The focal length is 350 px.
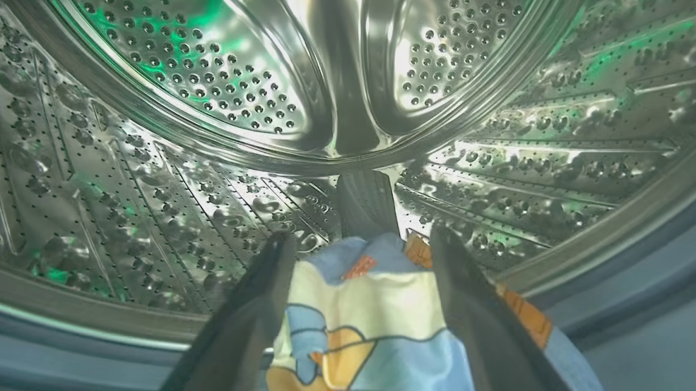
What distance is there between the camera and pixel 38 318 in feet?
0.526

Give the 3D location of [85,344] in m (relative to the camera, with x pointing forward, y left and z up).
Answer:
(0.166, 0.121, -0.069)

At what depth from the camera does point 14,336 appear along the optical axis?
151 mm

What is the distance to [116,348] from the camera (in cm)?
17.1

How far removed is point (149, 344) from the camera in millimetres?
178

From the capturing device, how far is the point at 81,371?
15.7 cm

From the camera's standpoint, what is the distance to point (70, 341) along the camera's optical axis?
0.534 feet

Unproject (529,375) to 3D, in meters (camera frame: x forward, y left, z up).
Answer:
(0.060, -0.032, -0.032)

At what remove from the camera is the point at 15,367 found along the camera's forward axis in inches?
5.62

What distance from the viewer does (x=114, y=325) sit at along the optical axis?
0.578 ft

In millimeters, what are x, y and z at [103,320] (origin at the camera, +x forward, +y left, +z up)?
(174, 118, -61)

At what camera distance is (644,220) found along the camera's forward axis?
0.128 meters
